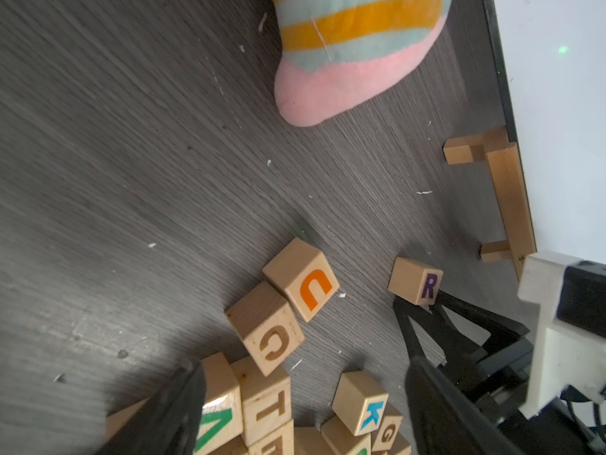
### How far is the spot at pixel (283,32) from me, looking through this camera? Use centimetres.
12 cm

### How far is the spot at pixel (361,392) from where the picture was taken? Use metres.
0.22 m

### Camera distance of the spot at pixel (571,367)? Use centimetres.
17 cm

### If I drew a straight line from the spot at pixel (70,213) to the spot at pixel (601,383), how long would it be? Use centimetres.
28 cm

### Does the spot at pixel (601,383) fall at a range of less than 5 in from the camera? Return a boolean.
false

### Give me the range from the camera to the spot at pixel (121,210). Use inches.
5 in

